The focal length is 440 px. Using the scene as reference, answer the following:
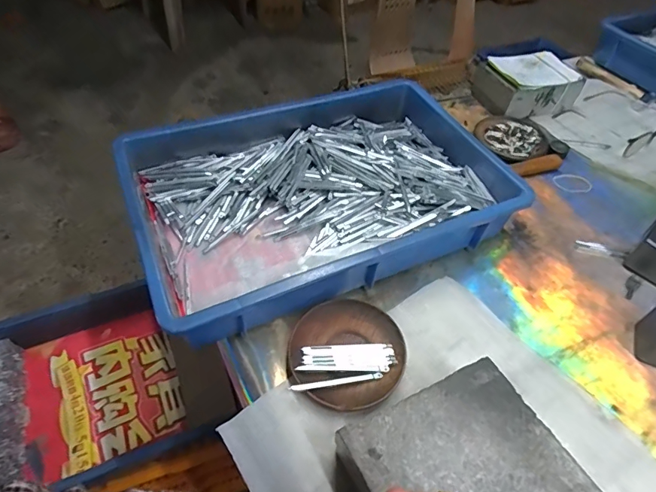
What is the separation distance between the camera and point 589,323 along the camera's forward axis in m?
0.485

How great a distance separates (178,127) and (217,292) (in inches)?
8.78

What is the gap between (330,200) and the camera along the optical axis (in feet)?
1.816

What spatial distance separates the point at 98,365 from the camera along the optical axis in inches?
27.76

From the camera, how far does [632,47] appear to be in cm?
82.4

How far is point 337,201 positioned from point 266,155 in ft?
0.395

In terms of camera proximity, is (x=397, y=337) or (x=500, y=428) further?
(x=397, y=337)

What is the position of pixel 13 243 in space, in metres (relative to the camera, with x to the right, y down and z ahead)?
(-0.820, -0.007, 1.141)

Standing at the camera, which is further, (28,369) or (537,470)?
(28,369)

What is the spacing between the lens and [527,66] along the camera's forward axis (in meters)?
0.729

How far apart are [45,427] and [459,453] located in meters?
0.613

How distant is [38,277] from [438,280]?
3.341 feet

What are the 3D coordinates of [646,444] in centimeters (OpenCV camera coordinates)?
(29.5, 18.4, 40.6)

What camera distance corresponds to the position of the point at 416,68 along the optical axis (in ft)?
3.431

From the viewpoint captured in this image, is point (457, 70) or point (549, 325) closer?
point (549, 325)

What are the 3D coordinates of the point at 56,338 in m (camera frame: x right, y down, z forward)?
(-0.453, 0.154, 0.730)

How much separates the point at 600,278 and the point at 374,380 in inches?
12.57

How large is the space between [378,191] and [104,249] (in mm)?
893

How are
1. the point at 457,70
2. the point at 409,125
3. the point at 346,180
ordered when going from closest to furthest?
the point at 346,180 → the point at 409,125 → the point at 457,70

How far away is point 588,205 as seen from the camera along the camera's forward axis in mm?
612

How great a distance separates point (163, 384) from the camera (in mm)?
692

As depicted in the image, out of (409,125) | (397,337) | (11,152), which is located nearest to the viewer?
(397,337)

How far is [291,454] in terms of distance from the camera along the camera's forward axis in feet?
1.282
